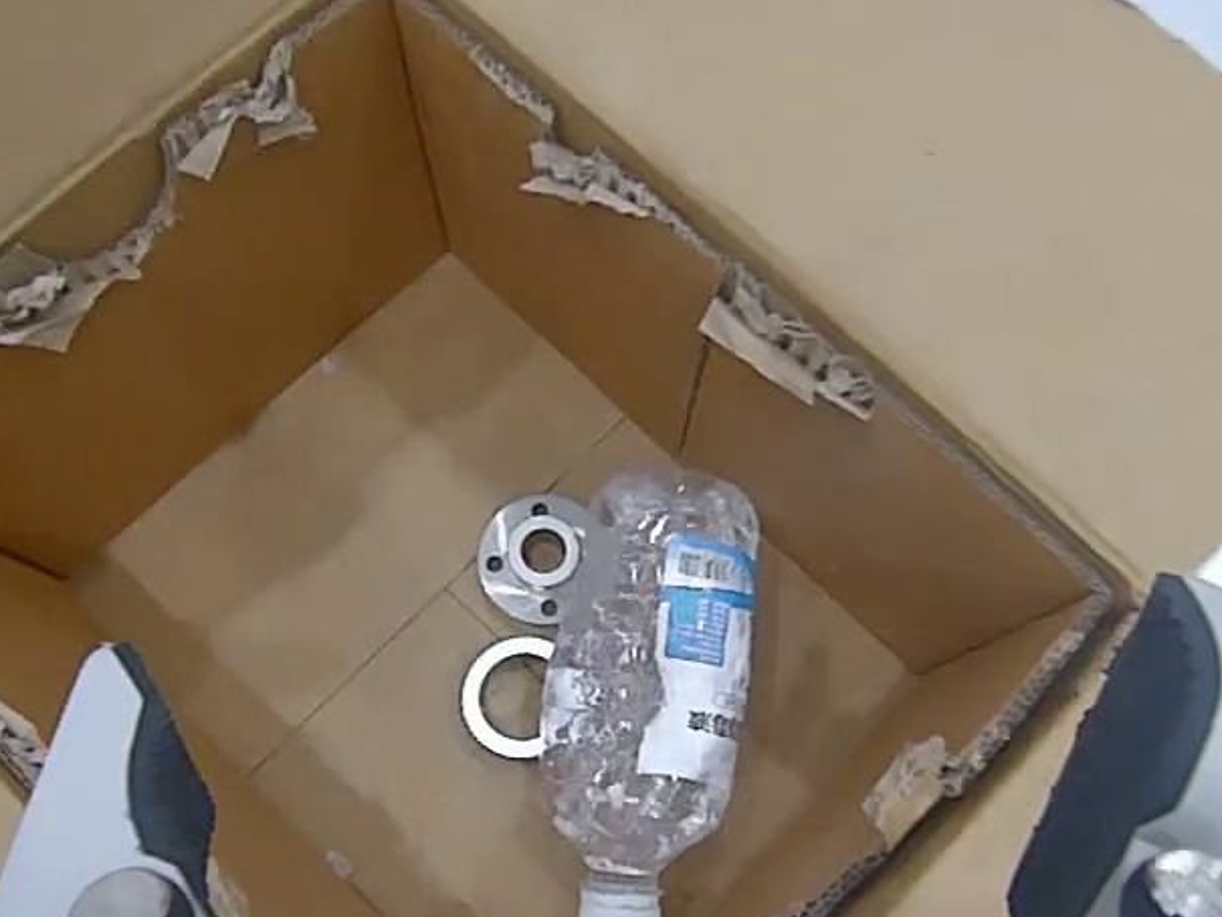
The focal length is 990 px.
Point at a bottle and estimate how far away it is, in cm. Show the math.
Position in the image: (645, 687)
Edge pixels: (544, 701), (741, 719)
Span in the image = sqrt((741 - 544)**2 + (719 - 701)**2) = 198 px
True span ~ 7.6 cm
Depth = focal length * true span / span in the image = 990 * 7.6 / 198 = 38.0 cm
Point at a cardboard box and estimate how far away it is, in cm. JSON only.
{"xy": [114, 251], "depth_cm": 30.0}
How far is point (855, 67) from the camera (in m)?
0.276
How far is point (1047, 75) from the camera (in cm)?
27.0
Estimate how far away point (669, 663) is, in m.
0.356
